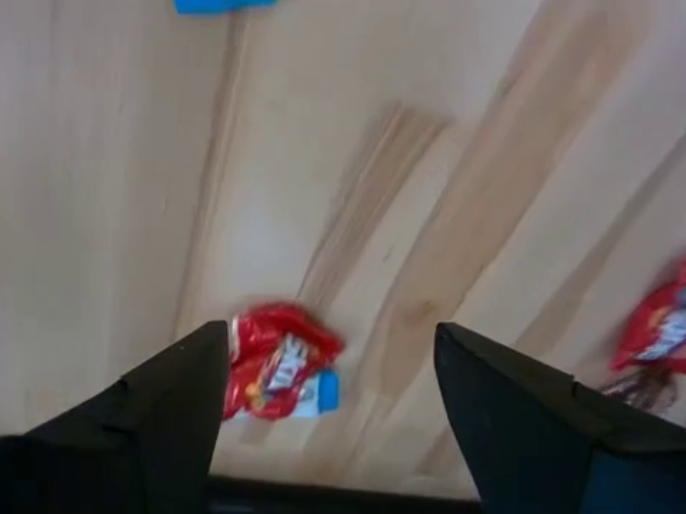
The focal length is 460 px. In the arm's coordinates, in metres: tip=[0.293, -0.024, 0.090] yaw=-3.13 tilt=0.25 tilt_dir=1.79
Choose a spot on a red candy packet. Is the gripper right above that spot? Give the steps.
Red candy packet: pixel (285, 347)
Going straight down, the gripper lands at: (304, 174)
Offset right in the picture ≈ -0.009 m
Offset up in the picture ≈ -0.085 m
Picture right, in the arm's axes = (cos(yaw), sin(yaw)) = (cos(-3.13), sin(-3.13)) = (-1.000, -0.012)
Picture up, in the arm's axes = (-sin(yaw), cos(yaw)) = (0.012, -1.000)
Move = offset right × picture right + offset up × picture up = -0.009 × (-1.000, -0.012) + (-0.085) × (0.012, -1.000) = (0.008, 0.085) m
Goal = tip + move = (0.293, -0.024) + (0.008, 0.085) = (0.301, 0.061) m
Length of the move = √(0.008² + 0.085²) = 0.085 m
Lined up (within 0.02 m)? 0.085 ≥ 0.02, so no
